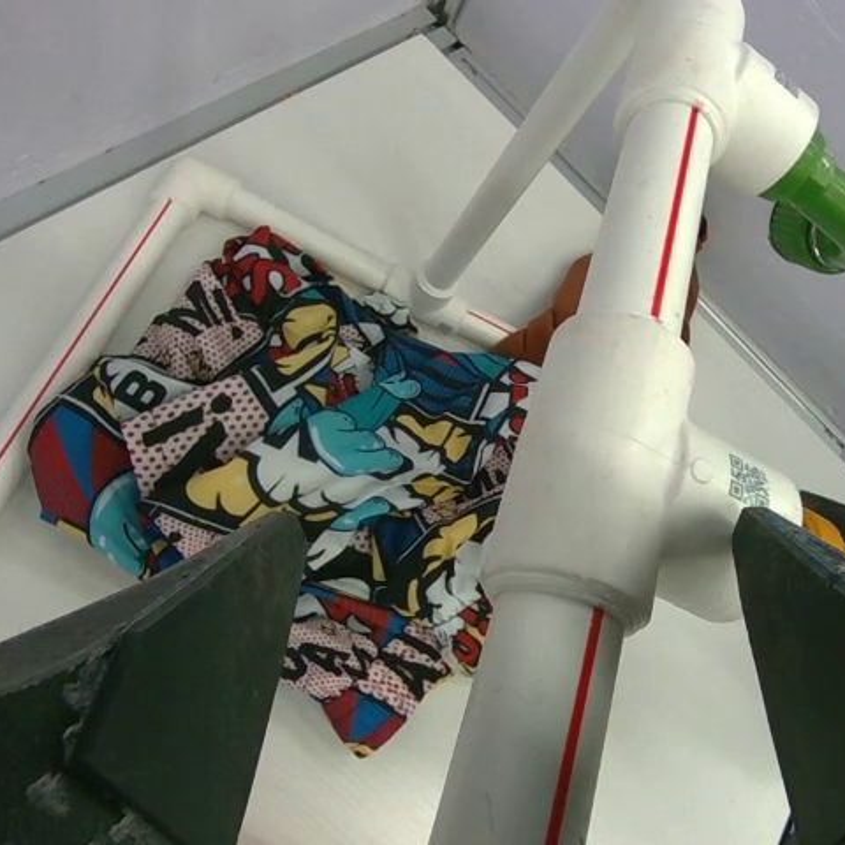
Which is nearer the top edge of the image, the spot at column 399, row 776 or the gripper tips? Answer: The gripper tips are nearer the top of the image than the spot at column 399, row 776.
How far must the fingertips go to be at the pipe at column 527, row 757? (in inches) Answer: Something like 1.7 inches.
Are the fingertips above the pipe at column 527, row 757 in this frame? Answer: Yes.
